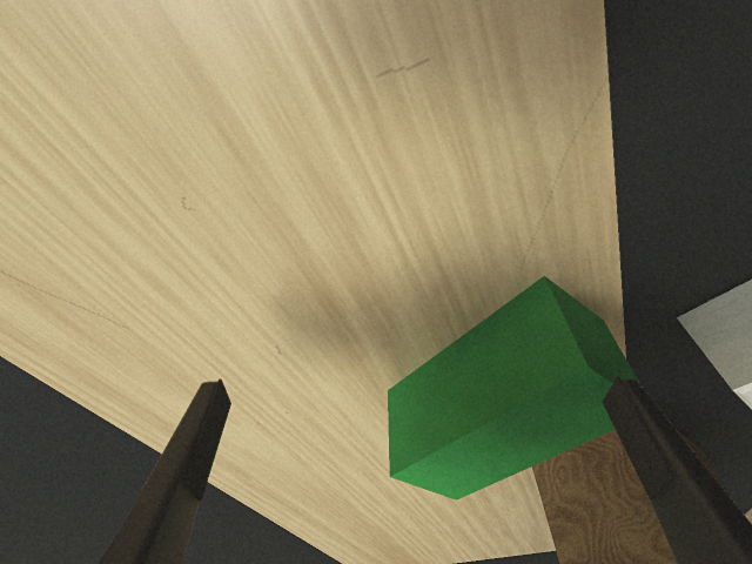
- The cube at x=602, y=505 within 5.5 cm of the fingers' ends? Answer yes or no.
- No
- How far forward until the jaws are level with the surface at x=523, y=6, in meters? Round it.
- 0.04 m ahead.
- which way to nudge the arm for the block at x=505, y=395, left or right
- The answer is right.
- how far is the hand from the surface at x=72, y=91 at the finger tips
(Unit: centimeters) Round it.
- It's 11 cm.
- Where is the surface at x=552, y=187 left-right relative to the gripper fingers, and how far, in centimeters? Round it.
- Roughly 4 cm right.
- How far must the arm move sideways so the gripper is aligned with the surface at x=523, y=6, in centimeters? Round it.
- Approximately 2 cm right.
